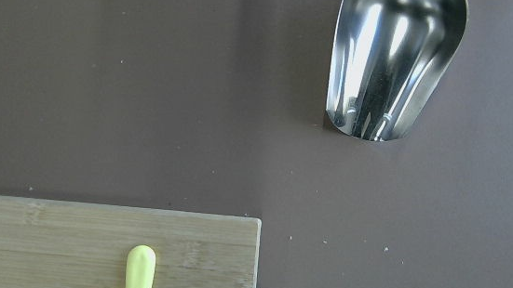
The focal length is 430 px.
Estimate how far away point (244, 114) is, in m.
0.367
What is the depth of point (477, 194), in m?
0.362
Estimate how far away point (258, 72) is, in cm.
36.8
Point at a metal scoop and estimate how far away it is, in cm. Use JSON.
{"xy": [402, 15], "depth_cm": 33.7}
